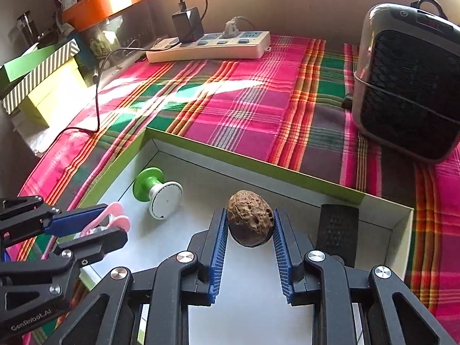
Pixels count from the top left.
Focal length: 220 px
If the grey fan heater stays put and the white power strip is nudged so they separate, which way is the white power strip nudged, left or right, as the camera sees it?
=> left
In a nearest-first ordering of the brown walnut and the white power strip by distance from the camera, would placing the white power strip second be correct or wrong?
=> correct
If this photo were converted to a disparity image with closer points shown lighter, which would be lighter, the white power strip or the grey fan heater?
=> the grey fan heater
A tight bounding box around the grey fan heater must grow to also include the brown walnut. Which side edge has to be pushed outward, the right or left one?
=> left
